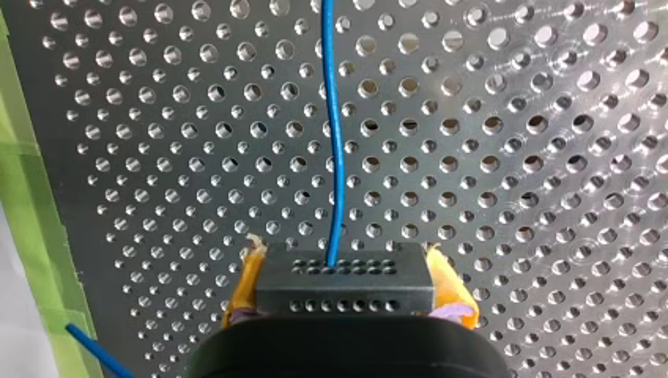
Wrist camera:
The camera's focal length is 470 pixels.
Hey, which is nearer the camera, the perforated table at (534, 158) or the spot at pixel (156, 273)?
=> The perforated table at (534, 158).
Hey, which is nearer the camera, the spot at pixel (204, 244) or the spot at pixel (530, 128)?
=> The spot at pixel (530, 128).
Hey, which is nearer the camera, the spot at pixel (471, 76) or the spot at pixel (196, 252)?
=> The spot at pixel (471, 76).
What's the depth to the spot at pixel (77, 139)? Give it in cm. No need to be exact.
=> 28 cm.
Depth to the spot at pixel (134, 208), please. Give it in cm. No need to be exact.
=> 30 cm.
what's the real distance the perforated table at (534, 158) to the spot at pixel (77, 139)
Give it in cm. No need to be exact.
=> 25 cm.
